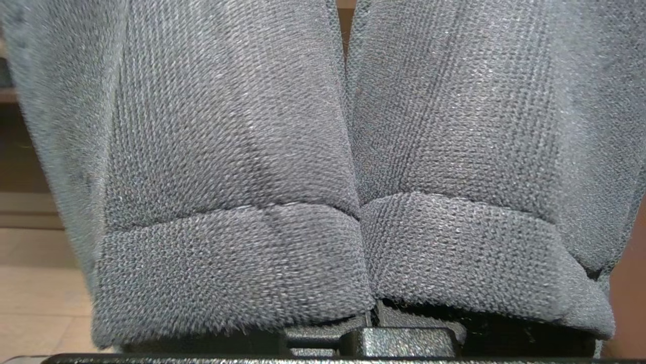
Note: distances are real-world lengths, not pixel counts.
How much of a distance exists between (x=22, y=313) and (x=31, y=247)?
0.217 m

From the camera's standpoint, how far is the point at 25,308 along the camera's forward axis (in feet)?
2.526

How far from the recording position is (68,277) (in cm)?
83.1

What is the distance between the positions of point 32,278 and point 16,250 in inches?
5.22

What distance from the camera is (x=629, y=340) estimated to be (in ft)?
2.111

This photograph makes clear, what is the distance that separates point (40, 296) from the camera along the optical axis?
0.792 metres

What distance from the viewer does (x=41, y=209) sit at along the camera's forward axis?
907 mm

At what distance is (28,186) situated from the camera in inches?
38.27

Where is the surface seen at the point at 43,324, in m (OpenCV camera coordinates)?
(-0.645, 0.324, 0.741)

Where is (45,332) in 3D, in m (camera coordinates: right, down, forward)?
(-0.632, 0.335, 0.729)

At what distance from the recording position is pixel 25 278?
83.0 cm

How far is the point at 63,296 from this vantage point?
795 mm

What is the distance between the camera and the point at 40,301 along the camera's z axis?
0.783 m

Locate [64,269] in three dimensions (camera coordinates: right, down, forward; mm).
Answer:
(-687, 226, 851)
